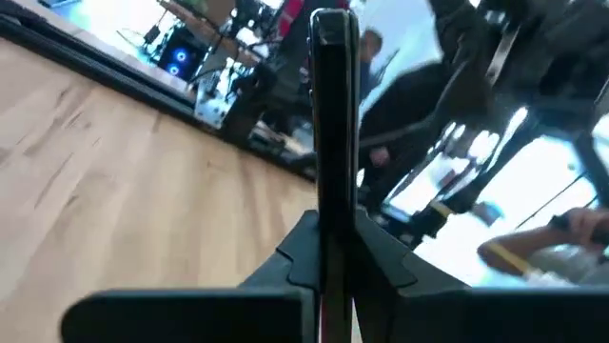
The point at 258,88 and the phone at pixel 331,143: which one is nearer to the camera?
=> The phone at pixel 331,143 is nearer the lens.
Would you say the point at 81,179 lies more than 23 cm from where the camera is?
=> Yes.
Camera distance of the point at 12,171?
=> 27.2 cm, roughly.
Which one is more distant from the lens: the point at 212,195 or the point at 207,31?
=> The point at 207,31, by depth.
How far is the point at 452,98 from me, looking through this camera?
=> Its depth is about 25.9 cm.
